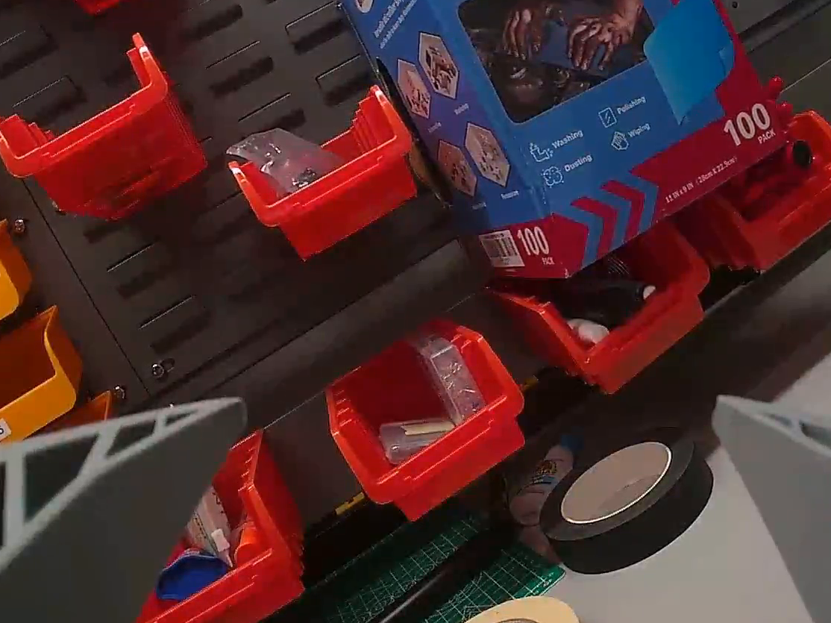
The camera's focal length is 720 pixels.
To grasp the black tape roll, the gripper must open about 10.5 cm.
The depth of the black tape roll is 41.3 cm.
